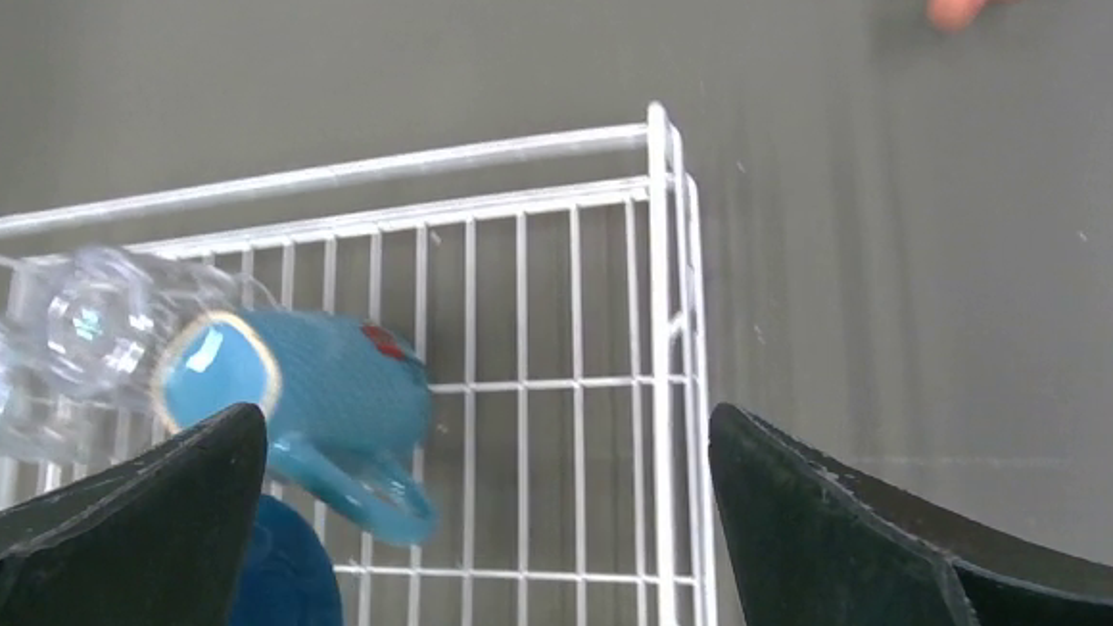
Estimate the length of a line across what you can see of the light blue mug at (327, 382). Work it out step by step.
Physical span ≈ 7.5 cm
Edge pixels: (279, 477), (359, 322)
Apparent span = √((359 - 279)² + (477 - 322)²) = 174 px
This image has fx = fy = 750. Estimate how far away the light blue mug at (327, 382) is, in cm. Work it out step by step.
Depth = focal length × physical span / apparent span = 750 × 7.5 / 174 = 32.3 cm
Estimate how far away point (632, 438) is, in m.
0.369
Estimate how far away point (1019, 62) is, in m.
0.346
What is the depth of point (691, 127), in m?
0.390
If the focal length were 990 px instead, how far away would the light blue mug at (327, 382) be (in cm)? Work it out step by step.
Depth = focal length × physical span / apparent span = 990 × 7.5 / 174 = 42.7 cm
